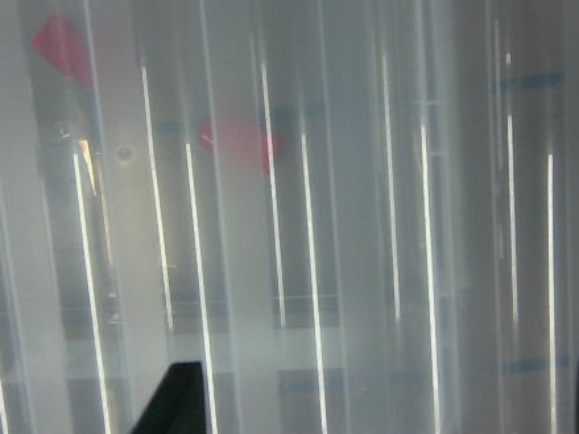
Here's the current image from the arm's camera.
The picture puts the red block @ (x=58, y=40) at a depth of 327 millimetres.
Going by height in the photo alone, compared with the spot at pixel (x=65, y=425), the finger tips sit higher.
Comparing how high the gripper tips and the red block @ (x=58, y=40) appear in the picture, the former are lower.
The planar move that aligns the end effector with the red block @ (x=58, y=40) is 165 millimetres to the left and 102 millimetres up.
